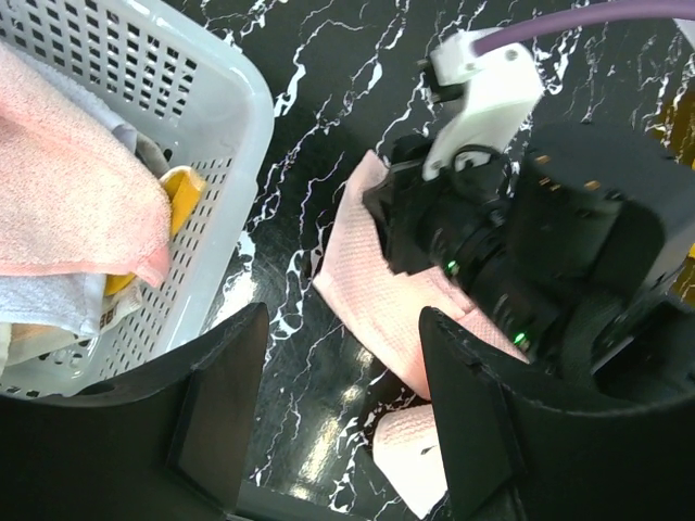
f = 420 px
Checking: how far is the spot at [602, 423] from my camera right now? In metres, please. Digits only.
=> 0.044
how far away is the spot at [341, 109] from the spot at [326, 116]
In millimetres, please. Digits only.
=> 16
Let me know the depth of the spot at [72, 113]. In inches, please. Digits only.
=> 8.8
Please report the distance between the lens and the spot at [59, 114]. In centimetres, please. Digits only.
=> 21.8
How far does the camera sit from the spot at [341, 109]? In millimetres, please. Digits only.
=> 365
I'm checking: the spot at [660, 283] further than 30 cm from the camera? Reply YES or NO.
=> NO
